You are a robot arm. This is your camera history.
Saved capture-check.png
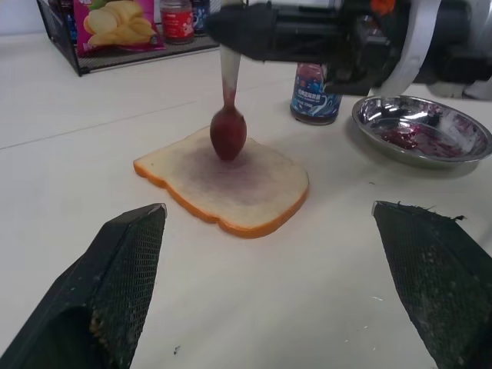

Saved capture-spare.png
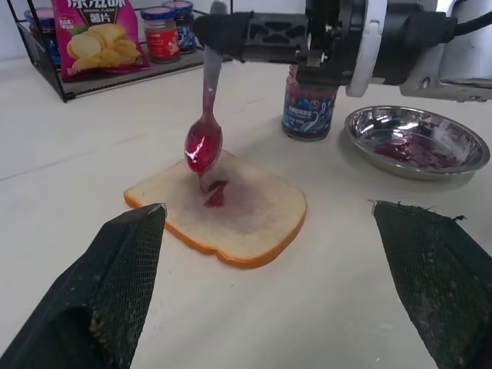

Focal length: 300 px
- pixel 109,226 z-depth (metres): 0.077
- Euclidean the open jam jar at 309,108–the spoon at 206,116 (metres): 0.147
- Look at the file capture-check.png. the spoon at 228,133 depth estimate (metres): 0.244
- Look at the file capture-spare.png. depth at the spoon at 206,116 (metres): 0.223
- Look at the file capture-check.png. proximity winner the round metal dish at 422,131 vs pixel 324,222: pixel 324,222
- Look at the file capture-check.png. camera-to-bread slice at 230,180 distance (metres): 0.254
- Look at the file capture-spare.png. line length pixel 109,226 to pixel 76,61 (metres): 0.461
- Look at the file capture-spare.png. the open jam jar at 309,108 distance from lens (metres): 0.327
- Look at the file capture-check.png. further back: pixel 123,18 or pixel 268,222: pixel 123,18
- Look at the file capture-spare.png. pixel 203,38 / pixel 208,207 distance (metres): 0.124
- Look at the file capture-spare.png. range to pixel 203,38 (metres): 0.199
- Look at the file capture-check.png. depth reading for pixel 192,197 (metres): 0.237
